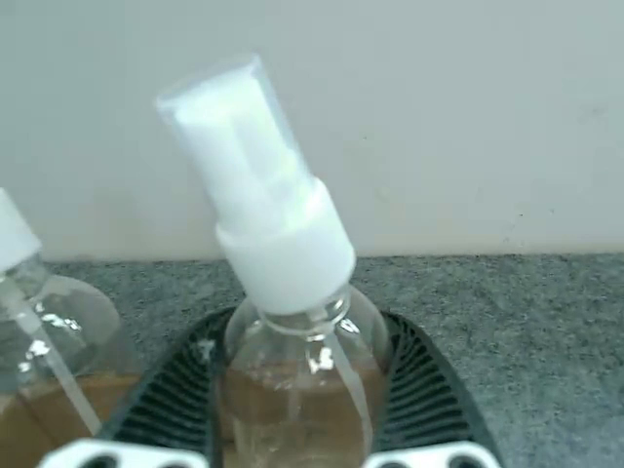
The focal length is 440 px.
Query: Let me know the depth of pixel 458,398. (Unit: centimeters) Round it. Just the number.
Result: 9
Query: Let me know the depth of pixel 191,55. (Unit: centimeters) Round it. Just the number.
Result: 23
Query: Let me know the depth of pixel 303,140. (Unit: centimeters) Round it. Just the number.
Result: 25
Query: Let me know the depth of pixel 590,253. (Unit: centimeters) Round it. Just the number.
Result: 27
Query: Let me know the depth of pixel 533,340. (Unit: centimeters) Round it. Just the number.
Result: 21
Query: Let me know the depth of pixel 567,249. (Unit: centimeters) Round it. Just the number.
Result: 28
